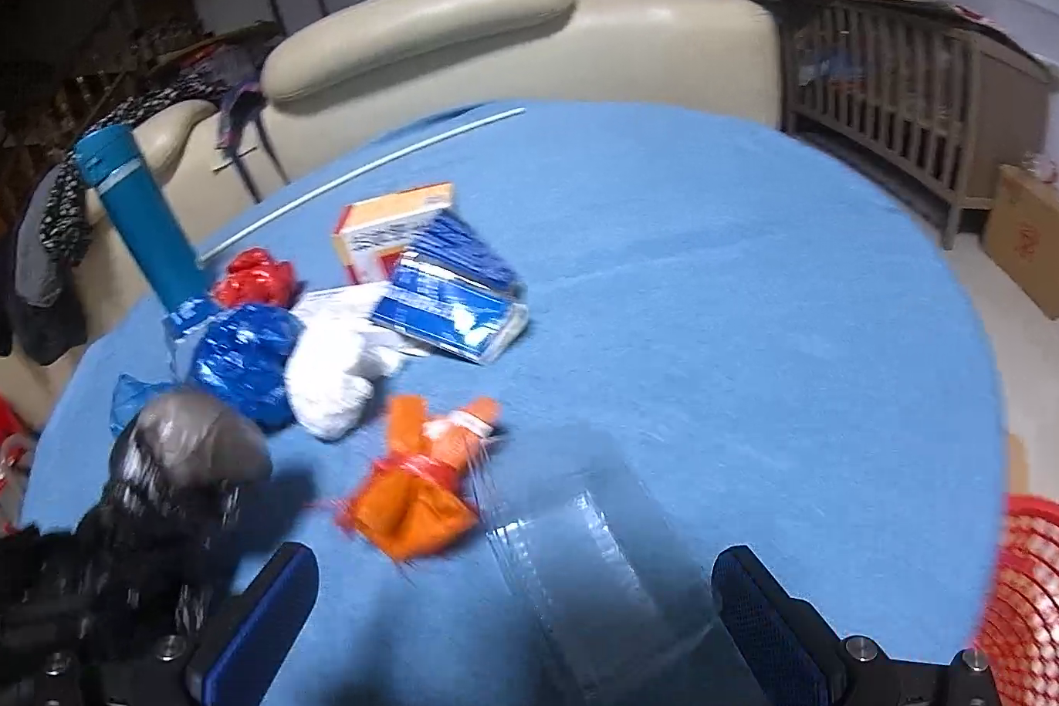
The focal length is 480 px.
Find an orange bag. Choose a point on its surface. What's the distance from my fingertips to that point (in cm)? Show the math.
Where the fingertips would meet: at (512, 537), depth ≈ 12.9 cm
Orange bag: at (419, 494), depth ≈ 16.3 cm
Ahead = object depth - fingertip depth = 16.3 - 12.9 = 3.4 cm
Right of the fingertips ≈ -3.3 cm
Down from the fingertips ≈ -0.5 cm
Total distance = sqrt(ahead^2 + right^2 + down^2) = sqrt(3.4^2 + (-3.3)^2 + (-0.5)^2) = 4.8 cm
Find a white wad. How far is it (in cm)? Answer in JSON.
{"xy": [333, 365], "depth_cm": 20.1}
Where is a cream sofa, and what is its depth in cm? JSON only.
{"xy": [503, 41], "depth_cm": 57.3}
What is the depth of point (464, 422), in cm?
18.3
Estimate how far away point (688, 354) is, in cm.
21.0
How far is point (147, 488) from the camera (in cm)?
13.5
